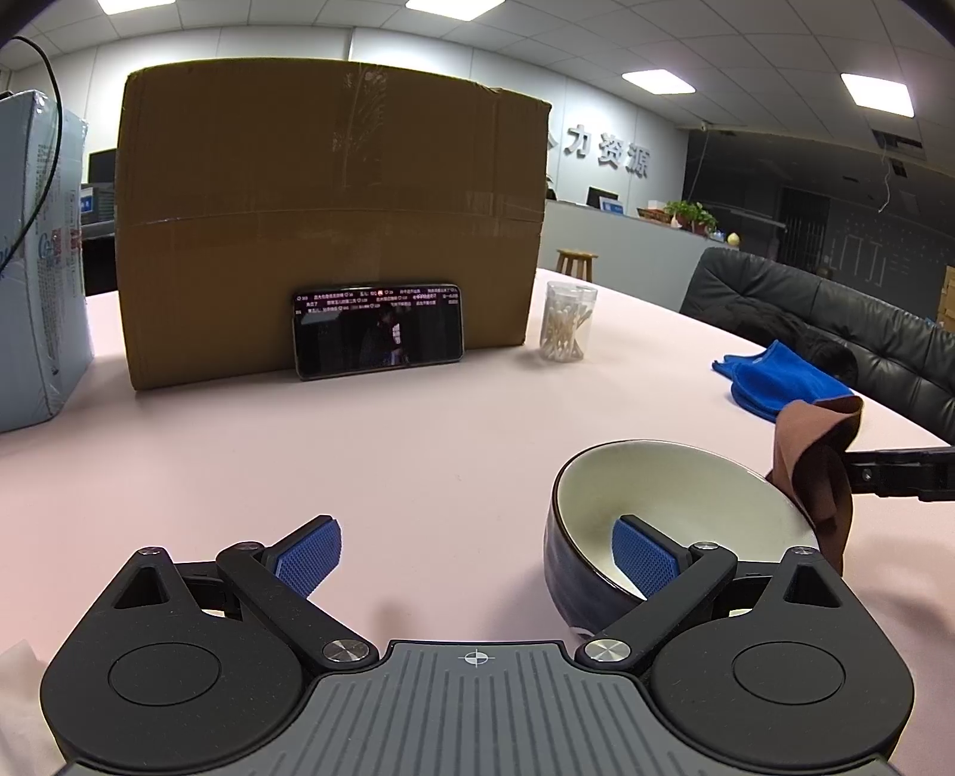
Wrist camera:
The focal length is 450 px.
Would the phone @ <350, 329> go between two walls 100 mm apart? (yes/no)
yes
which of the large cardboard box @ <263, 179> and the blue cloth @ <774, 378> does the camera see from farther away
Tell me briefly.
The blue cloth is further away.
Looking at this photo, what's the depth of the phone @ <350, 329>? No need to be exact. Tell me briefly.
The camera is 378 mm from the phone @ <350, 329>.
In this picture, how far from the camera is the bowl @ <694, 494>? No need to be exact. Tell me briefly.
It's 182 mm away.
